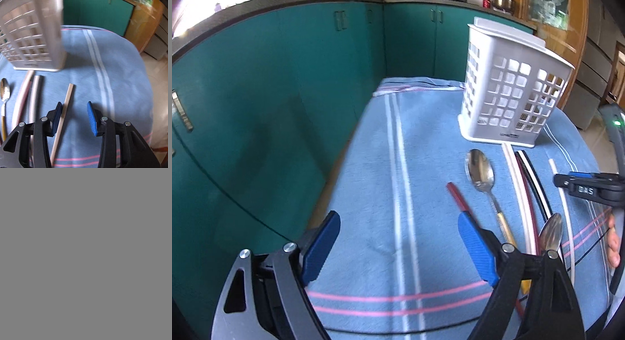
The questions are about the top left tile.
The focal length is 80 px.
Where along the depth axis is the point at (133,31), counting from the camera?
80.8 cm.
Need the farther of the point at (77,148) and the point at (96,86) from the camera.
The point at (96,86).
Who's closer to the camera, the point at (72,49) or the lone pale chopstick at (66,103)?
The lone pale chopstick at (66,103).
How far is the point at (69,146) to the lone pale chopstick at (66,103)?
6.9 cm.
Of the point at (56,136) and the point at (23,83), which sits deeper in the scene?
The point at (23,83).
